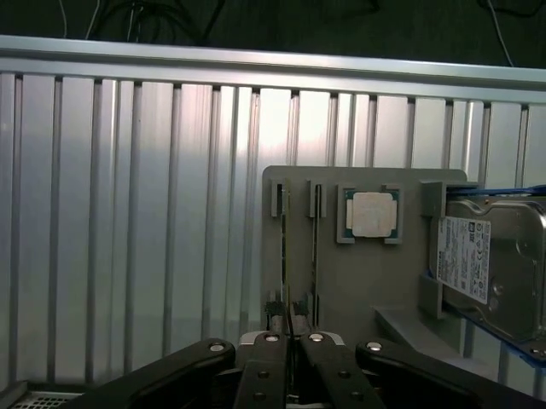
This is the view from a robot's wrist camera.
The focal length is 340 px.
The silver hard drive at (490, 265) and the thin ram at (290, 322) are 7.3 inches apart.
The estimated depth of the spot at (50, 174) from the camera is 13.4 inches.
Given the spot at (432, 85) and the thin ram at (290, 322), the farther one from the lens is the spot at (432, 85).
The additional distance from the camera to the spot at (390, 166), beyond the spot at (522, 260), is 5.2 inches.
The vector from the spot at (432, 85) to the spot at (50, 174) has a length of 15.8 inches.
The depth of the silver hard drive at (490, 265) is 9.4 inches.
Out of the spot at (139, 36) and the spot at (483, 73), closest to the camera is the spot at (483, 73).
